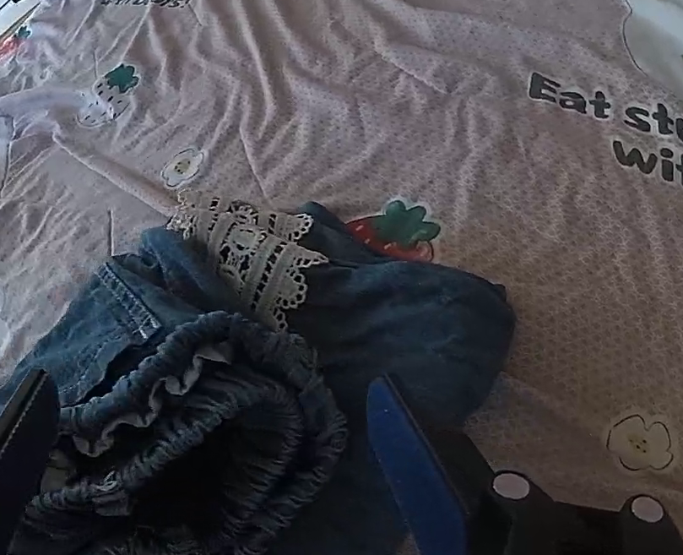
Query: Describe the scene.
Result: A blue denim garment with an elastic waistband and cream lace trim lies bunched up on a pale pink fabric. The fabric is printed with strawberries, white flowers and dark lettering. Two gripper jaws reach in from the bottom of the view.
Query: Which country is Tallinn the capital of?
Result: Estonia
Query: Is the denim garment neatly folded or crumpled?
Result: The denim garment is crumpled in a loose heap.
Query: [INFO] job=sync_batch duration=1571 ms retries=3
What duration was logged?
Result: 1571 ms
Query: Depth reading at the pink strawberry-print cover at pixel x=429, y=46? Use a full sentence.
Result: The estimated depth of the pink strawberry-print cover at pixel x=429, y=46 from the camera is 12.7 inches.
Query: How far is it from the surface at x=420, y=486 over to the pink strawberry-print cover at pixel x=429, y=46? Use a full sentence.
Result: The 3D distance between the surface at x=420, y=486 and the pink strawberry-print cover at pixel x=429, y=46 comes to 11.9 inches.
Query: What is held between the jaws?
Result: Nothing appears to be gripped; the jaws are open
